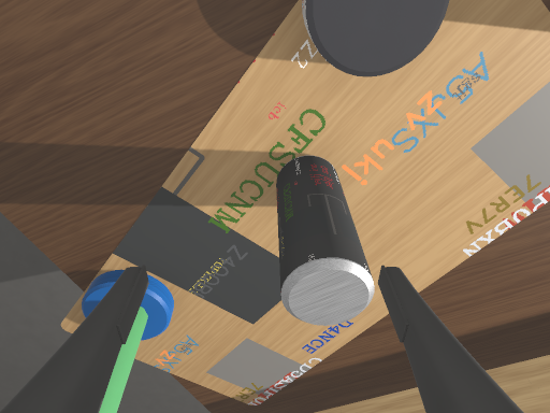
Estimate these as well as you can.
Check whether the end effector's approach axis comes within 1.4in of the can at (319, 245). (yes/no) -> no
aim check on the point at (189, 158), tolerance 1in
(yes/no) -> no
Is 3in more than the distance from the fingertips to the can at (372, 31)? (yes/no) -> no
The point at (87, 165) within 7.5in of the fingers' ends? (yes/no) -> no
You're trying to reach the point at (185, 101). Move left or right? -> left
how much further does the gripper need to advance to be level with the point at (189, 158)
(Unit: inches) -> 7.3in
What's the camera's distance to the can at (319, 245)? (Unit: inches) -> 8.0in
